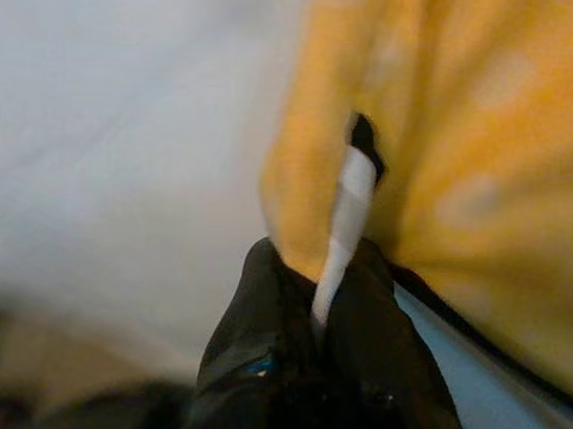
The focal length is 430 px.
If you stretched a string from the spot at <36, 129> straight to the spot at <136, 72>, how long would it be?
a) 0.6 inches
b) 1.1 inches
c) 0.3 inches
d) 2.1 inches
d
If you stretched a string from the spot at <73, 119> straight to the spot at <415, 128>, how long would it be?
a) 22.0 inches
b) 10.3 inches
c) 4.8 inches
c
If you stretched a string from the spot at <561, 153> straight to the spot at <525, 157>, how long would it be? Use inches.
0.2 inches
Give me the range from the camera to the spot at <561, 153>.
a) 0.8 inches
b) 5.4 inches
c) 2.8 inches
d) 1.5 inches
c
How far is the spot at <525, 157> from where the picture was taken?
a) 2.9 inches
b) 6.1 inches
a
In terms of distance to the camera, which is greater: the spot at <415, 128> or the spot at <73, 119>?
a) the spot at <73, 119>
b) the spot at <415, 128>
a
